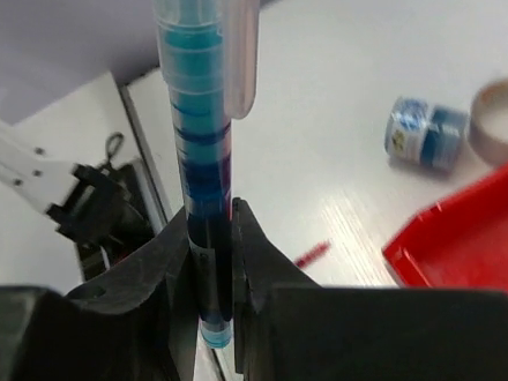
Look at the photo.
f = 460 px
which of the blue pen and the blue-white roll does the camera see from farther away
blue-white roll
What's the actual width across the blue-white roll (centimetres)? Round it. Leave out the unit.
7
